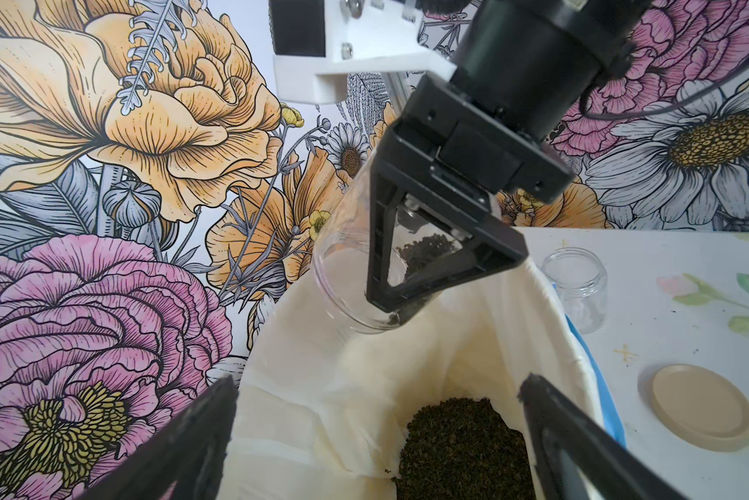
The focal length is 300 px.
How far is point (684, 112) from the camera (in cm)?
47.2
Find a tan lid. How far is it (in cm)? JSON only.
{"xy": [700, 405], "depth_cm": 33.2}
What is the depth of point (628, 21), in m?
0.106
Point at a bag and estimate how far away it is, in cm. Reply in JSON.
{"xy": [335, 387], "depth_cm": 30.2}
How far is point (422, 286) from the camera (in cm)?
14.1
